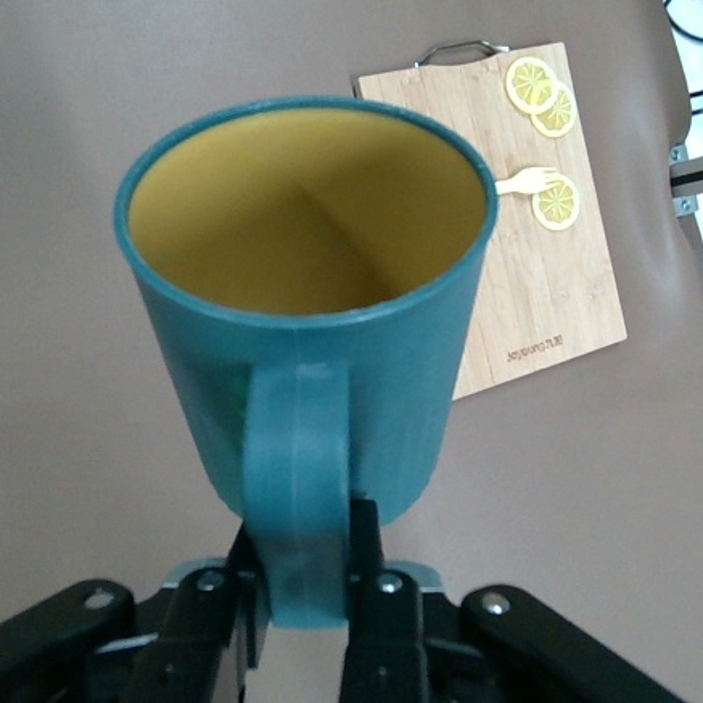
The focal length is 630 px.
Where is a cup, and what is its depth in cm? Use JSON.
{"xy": [303, 235], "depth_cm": 17.7}
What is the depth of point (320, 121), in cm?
15.7
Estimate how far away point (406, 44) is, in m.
0.623
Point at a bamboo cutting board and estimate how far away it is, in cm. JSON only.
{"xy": [549, 309], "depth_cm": 66.3}
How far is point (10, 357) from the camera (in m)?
0.523
